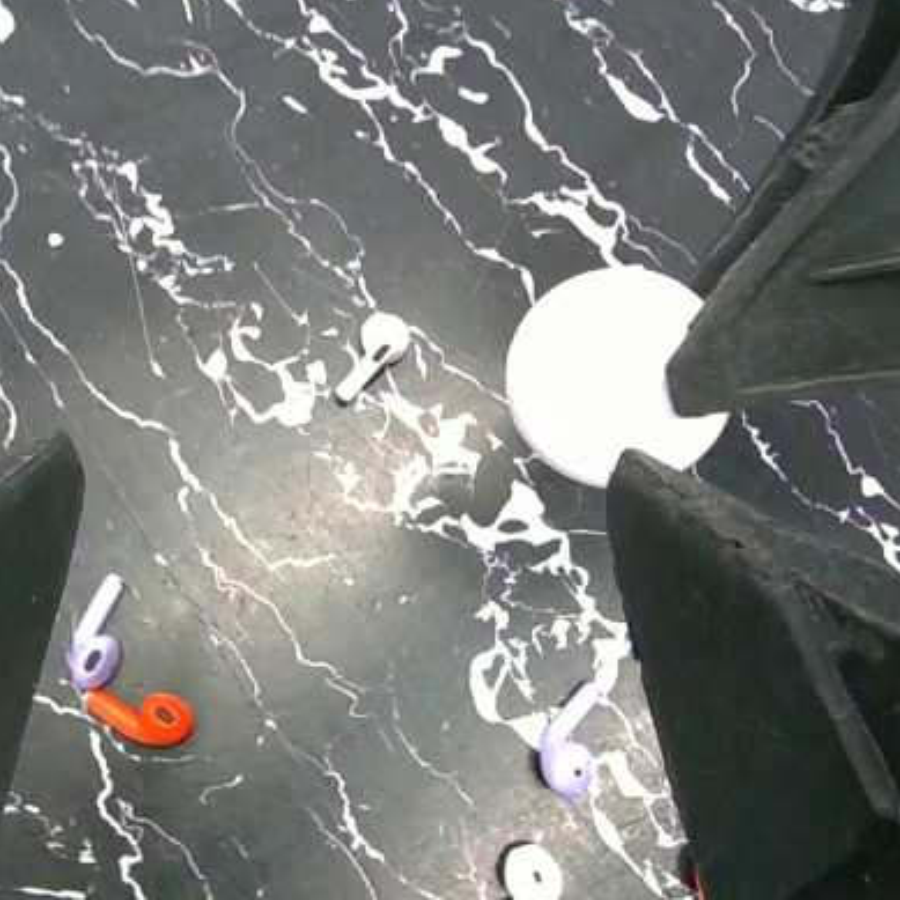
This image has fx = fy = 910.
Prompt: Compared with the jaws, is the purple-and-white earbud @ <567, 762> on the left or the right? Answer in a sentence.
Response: I'd say right.

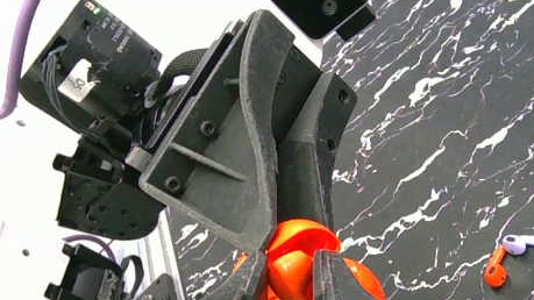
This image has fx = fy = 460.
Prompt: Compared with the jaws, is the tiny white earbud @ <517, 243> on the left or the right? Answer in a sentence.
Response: I'd say right.

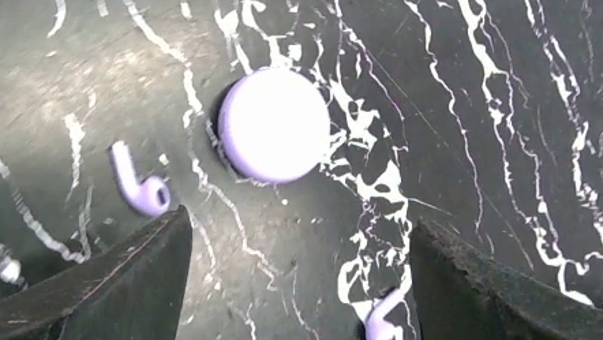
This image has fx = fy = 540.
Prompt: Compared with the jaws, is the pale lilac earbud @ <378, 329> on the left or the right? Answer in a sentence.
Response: I'd say right.

